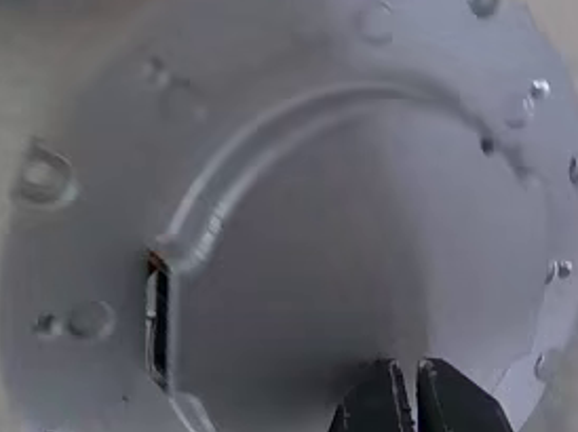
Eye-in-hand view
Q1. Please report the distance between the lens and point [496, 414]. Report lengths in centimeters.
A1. 8.0 cm

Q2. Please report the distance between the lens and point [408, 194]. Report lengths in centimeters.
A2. 10.1 cm

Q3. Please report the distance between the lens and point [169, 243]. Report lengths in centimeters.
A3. 9.1 cm

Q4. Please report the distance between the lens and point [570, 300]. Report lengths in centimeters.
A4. 12.4 cm

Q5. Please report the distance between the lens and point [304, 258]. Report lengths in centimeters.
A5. 9.6 cm

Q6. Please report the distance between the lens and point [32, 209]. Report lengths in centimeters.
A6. 8.6 cm

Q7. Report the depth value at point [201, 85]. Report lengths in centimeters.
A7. 9.1 cm

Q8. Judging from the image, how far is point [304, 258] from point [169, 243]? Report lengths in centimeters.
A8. 1.6 cm

